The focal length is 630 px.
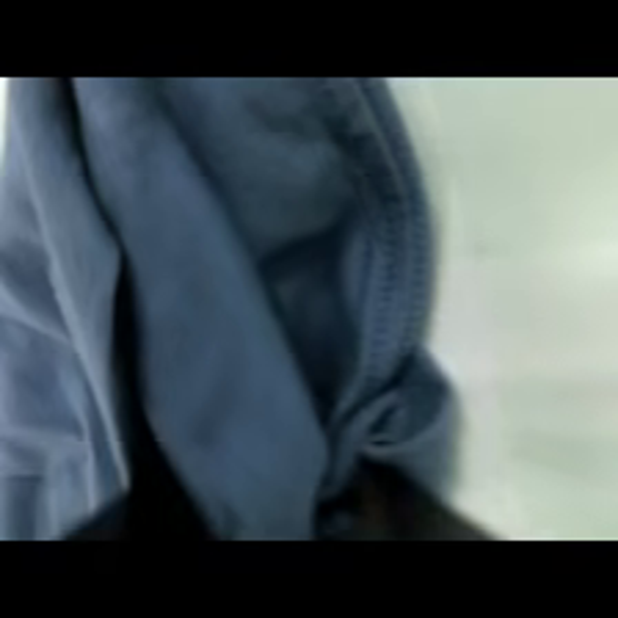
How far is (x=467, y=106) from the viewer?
0.395 ft

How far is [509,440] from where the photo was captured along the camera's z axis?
136 mm

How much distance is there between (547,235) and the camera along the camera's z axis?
118mm

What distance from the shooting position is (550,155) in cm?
11.4

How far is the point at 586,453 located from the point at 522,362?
21 mm

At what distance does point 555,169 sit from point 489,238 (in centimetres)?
1.8

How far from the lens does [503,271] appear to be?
0.126 m

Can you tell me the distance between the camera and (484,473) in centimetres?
14.4

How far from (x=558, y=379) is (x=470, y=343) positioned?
0.75 inches

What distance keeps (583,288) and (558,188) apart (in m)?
0.019

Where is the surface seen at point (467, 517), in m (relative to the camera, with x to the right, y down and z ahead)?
(0.048, 0.042, 0.152)

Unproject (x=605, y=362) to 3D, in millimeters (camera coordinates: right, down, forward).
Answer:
(63, 3, 118)

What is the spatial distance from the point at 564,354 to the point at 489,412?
0.022 metres

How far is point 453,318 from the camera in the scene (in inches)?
5.38

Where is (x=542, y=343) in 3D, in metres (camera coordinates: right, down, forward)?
(0.054, 0.000, 0.125)

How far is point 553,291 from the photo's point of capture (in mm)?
120

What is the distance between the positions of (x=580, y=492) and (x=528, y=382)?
0.080 ft

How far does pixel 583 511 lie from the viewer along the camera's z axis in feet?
0.425
